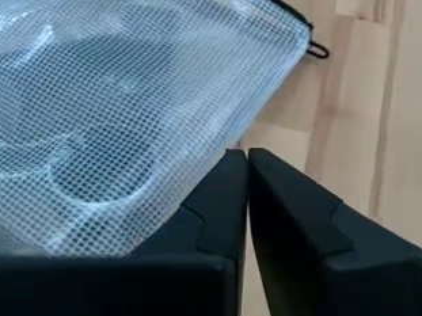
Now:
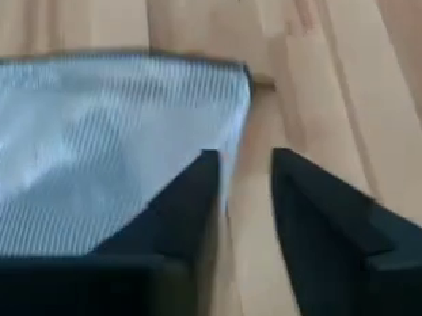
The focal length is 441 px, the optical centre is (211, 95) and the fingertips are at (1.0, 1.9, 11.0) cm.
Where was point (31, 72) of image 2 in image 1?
out of view
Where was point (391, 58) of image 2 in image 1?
out of view
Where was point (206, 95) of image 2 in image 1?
[268, 32]
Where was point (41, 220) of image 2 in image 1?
[81, 71]
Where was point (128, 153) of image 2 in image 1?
[178, 51]
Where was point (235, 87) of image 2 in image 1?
[295, 38]
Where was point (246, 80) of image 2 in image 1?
[307, 38]
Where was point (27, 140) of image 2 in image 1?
[93, 2]
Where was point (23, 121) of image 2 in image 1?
out of view
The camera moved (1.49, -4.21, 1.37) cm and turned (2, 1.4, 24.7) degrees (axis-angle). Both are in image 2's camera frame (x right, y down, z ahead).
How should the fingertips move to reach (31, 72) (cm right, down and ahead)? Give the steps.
In image 1: out of view, so can't triangulate
Depth by eye ≈ 32.2 cm
Right of the camera = (x - centre x) · depth / focal length = (31 - 211) · 32.2 / 441 = -13.1 cm
Down from the camera = (y - centre y) · depth / focal length = (72 - 95) · 32.2 / 441 = -1.7 cm
Offset = (right, down, depth) - fingertips = (-13.1, -1.7, 32.2) - (1.0, 1.9, 11.0) = (-14.1, -3.6, 21.2) cm
Would the fingertips close on that exact spot? no
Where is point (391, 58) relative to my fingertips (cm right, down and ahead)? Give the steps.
In image 1: out of view, so can't triangulate
Depth by eye ≈ 31.0 cm
Right of the camera = (x - centre x) · depth / focal length = (391 - 211) · 31.0 / 441 = 12.7 cm
Down from the camera = (y - centre y) · depth / focal length = (58 - 95) · 31.0 / 441 = -2.6 cm
Offset = (right, down, depth) - fingertips = (12.7, -2.6, 31.0) - (1.0, 1.9, 11.0) = (11.7, -4.5, 20.0) cm
Would the fingertips close on that exact spot? no
